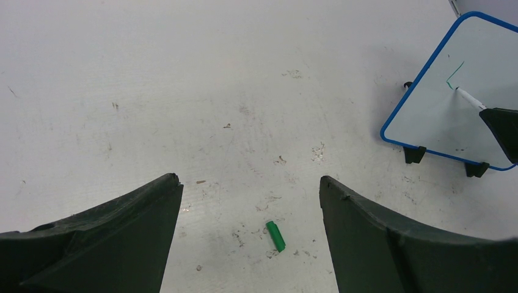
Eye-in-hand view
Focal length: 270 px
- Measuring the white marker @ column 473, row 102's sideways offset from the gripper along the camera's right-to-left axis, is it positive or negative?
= negative
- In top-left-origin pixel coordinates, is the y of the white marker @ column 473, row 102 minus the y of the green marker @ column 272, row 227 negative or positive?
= negative
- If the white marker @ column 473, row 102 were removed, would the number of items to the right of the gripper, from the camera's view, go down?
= yes
